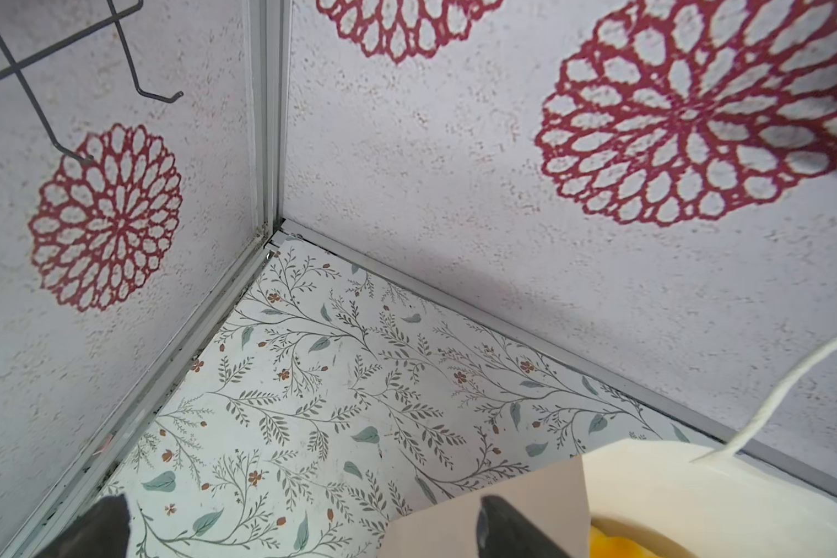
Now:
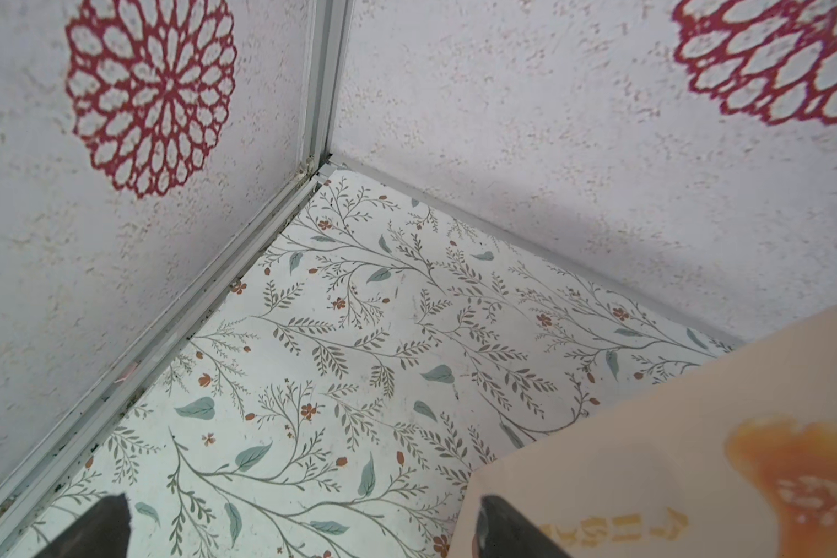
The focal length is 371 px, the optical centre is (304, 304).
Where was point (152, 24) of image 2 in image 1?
[101, 190]
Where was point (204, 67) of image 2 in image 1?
[151, 199]
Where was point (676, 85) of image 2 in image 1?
[548, 190]
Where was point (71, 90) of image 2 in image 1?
[37, 261]
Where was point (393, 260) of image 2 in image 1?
[332, 329]
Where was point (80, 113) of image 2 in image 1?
[45, 273]
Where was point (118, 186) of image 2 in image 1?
[82, 309]
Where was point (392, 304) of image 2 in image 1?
[329, 371]
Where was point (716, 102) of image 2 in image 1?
[579, 205]
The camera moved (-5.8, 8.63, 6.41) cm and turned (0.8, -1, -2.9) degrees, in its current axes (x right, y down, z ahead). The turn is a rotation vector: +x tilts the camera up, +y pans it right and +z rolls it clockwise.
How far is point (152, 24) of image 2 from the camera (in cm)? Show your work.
Same point in image 1: (101, 190)
Lens distortion: small, but non-square pixels can throw off triangulation
Depth ~ 25.6 cm
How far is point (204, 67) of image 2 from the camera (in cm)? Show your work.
Same point in image 1: (151, 199)
Lens distortion: small, but non-square pixels can throw off triangulation
Depth ~ 31.5 cm
